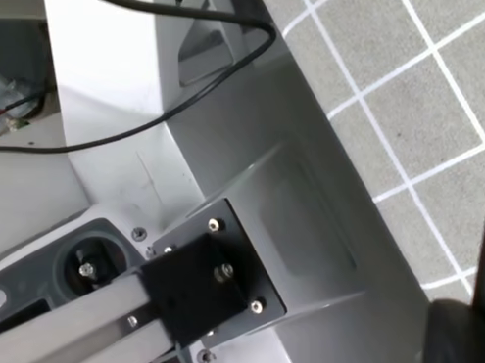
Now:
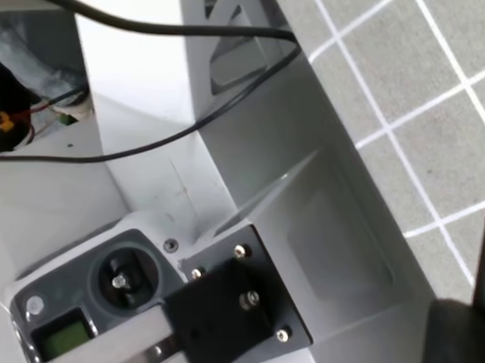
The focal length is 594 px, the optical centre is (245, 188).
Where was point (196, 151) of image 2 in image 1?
[163, 142]
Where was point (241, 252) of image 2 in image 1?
[215, 226]
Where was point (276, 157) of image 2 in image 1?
[242, 150]
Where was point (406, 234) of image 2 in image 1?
[376, 198]
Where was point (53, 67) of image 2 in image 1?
[7, 77]
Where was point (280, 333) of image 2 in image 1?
[255, 304]
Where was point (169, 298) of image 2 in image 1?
[146, 267]
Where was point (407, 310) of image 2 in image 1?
[370, 300]
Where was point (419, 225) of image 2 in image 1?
[389, 187]
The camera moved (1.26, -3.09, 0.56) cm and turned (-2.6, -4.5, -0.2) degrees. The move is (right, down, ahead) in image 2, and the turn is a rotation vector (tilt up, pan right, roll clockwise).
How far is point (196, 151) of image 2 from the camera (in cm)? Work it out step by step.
Match in image 1: (163, 142)
Lens distortion: small
Without the rotation = (163, 142) rotated by (2.6, 4.5, 0.2) degrees = (210, 115)
Shift in y = 115 - 151 = -36 px
Pixels from centre = 115 - 188 = -73 px
Depth = (focal length * move down - pixels from centre * move ahead) / shift = (594 * (-3.09) - (-73) * 0.56) / (-36) = (-1835.46 - (-40.88)) / (-36) = -1794.58 / (-36) = 49.8 cm
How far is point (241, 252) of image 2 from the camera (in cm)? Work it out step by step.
Match in image 1: (215, 226)
Lens distortion: small
Without the rotation = (215, 226) rotated by (2.6, 4.5, 0.2) degrees = (262, 199)
Shift in y = 199 - 252 = -53 px
Pixels from centre = 199 - 188 = 11 px
Depth = (focal length * move down - pixels from centre * move ahead) / shift = (594 * (-3.09) - 11 * 0.56) / (-53) = (-1835.46 - 6.16) / (-53) = -1841.62 / (-53) = 34.7 cm
